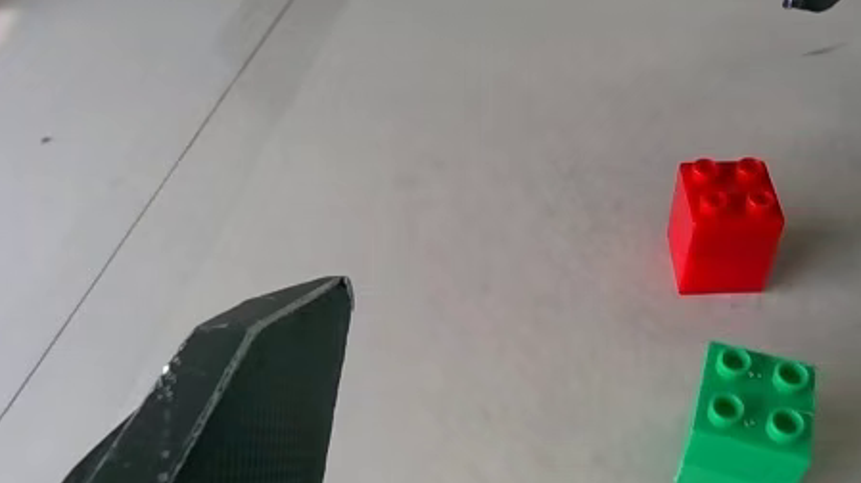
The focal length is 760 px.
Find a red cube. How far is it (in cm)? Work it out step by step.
Position in the image: (727, 223)
Edges: (723, 162), (728, 293)
Size in the image = √((728 - 723)² + (293 - 162)²) = 131 px
Actual size ≈ 4.6 cm
Depth = focal length × actual size / size in the image = 760 × 4.6 / 131 = 26.7 cm
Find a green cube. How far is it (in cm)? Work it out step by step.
Position in the image: (744, 462)
Edges: (693, 416), (810, 445)
Size in the image = √((810 - 693)² + (445 - 416)²) = 121 px
Actual size ≈ 3.0 cm
Depth = focal length × actual size / size in the image = 760 × 3.0 / 121 = 18.8 cm
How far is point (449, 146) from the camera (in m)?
0.32
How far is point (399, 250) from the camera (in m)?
0.28
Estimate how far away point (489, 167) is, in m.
0.31
